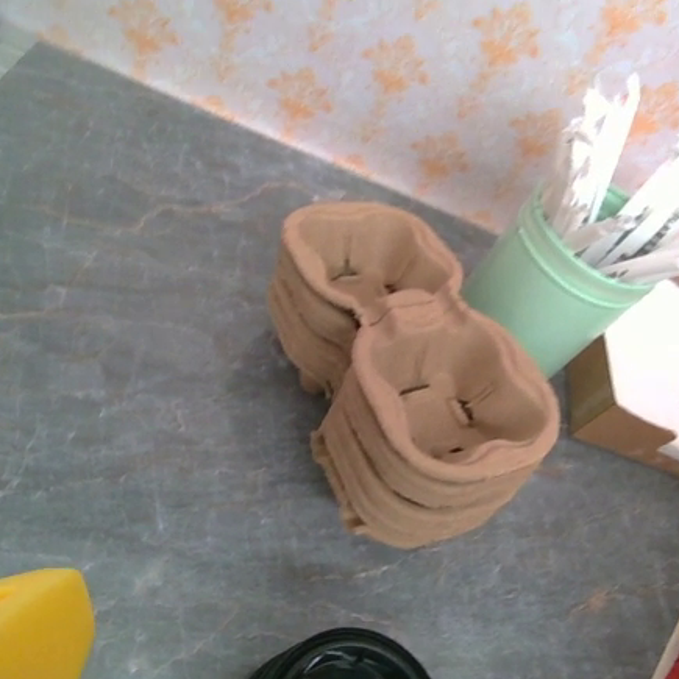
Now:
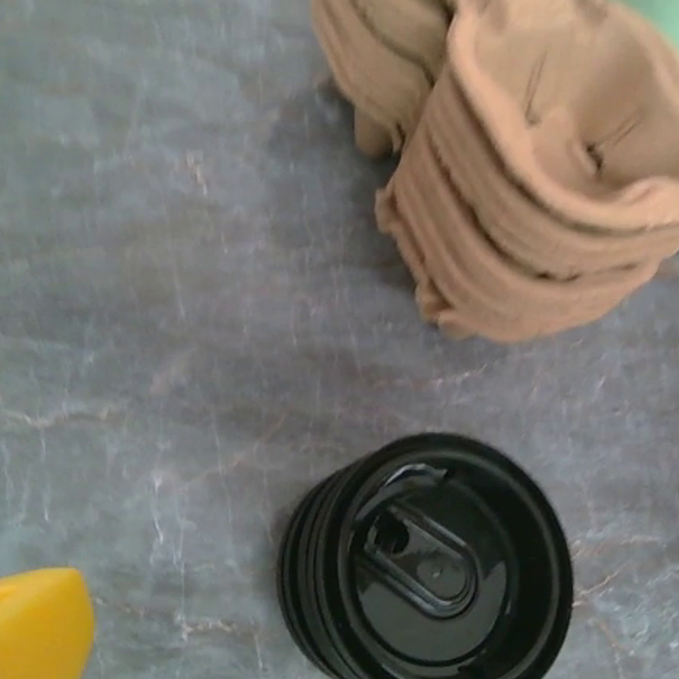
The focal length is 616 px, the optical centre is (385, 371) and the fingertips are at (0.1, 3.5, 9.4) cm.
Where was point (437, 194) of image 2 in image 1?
[350, 444]
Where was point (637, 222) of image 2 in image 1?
[479, 475]
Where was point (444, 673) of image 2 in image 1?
out of view
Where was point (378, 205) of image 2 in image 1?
[312, 441]
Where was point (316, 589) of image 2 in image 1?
out of view
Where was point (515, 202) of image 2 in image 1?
[397, 462]
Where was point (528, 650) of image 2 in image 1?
out of view
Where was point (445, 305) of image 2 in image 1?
[360, 522]
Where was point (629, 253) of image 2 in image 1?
[482, 491]
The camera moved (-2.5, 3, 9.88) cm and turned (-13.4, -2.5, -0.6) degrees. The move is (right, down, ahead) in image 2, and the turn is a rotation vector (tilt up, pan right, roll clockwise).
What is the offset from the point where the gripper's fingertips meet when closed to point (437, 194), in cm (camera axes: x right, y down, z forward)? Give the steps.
In image 1: (350, 444)
Lens distortion: small
Without the rotation = (350, 444) rotated by (13.4, 2.5, 0.6) degrees = (377, 299)
Disparity in y = 299 - 194 = 105 px
Pixels from centre = 299 - 371 = -72 px
Depth = (focal length × move down - pixels from centre × move ahead) / disparity = (616 × 3 - (-72) × 9.88) / 105 = (1848 - (-711.36)) / 105 = 2559.36 / 105 = 24.4 cm
Right of the camera = (x - centre x) × depth / focal length = (437 - 385) × 24.4 / 616 = 2.1 cm
Down from the camera = (y - centre y) × depth / focal length = (194 - 371) × 24.4 / 616 = -7.0 cm
Offset = (right, down, depth) - fingertips = (2.1, -7.0, 24.4) - (0.1, 3.5, 9.4) = (2.0, -10.5, 15.0) cm
Between the fingers? no
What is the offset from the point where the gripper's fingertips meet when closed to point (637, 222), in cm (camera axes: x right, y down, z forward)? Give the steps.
In image 1: (479, 475)
Lens distortion: small
Without the rotation = (479, 475) rotated by (13.4, 2.5, 0.6) degrees = (505, 331)
Disparity in x = 505 - 637 = -132 px
Pixels from centre = 505 - 385 = 120 px
Depth = (focal length × move right - pixels from centre × move ahead) / disparity = (616 × (-2.5) - 120 × 9.88) / (-132) = (-1540 - 1185.6) / (-132) = -2725.6 / (-132) = 20.6 cm
Right of the camera = (x - centre x) × depth / focal length = (637 - 385) × 20.6 / 616 = 8.4 cm
Down from the camera = (y - centre y) × depth / focal length = (222 - 371) × 20.6 / 616 = -5.0 cm
Offset = (right, down, depth) - fingertips = (8.4, -5.0, 20.6) - (0.1, 3.5, 9.4) = (8.3, -8.5, 11.2) cm
Between the fingers? no
